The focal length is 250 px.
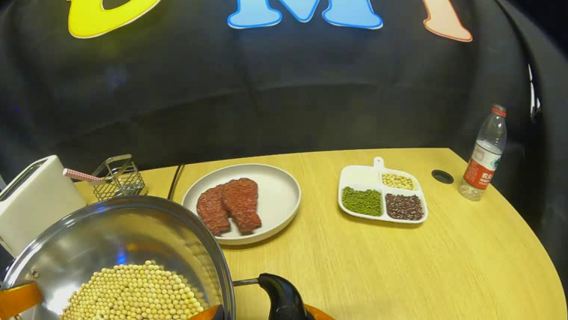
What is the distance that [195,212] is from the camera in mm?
374

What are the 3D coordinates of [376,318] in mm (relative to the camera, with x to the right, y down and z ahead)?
(116, 199, 204)

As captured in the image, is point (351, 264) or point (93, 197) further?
point (93, 197)

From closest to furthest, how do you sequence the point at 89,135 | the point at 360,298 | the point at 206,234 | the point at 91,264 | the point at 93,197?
the point at 206,234 < the point at 91,264 < the point at 360,298 < the point at 93,197 < the point at 89,135

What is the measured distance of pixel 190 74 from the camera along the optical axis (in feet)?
1.591

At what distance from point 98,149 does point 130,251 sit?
0.503 m

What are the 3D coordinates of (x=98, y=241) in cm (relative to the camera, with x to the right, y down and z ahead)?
(-21.0, 9.3, 19.5)

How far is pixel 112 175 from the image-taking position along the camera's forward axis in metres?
0.369

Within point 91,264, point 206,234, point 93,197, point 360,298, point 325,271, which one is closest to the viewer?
point 206,234

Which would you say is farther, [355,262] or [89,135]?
[89,135]

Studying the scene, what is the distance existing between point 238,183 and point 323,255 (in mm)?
205

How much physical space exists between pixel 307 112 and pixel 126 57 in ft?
1.518

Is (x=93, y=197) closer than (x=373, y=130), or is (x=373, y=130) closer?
(x=93, y=197)

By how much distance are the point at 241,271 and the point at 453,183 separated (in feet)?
1.637

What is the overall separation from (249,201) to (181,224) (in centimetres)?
20.9

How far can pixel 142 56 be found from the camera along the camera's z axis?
1.437 feet

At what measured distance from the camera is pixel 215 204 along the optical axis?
1.250 feet

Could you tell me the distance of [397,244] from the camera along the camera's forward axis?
31.2 centimetres

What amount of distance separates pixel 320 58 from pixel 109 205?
0.513 meters

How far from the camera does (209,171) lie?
1.734 feet

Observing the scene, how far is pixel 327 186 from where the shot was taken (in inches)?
17.95

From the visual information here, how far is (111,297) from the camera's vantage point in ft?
0.507

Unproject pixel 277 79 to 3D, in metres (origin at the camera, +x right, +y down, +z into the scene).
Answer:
(-0.010, -0.209, 0.517)
